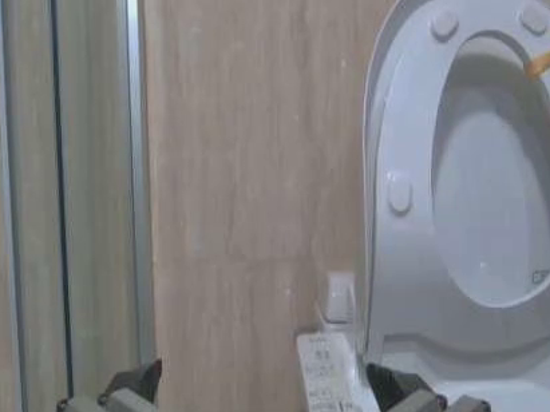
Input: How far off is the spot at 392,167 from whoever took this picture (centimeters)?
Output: The spot at 392,167 sits about 63.1 cm away.
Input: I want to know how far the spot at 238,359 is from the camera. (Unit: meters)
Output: The depth is 0.955 m.
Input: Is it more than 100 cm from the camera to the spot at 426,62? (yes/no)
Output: No
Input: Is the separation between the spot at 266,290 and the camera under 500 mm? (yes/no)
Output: No
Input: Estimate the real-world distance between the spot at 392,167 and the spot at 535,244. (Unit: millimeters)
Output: Roughly 266 mm in a straight line.
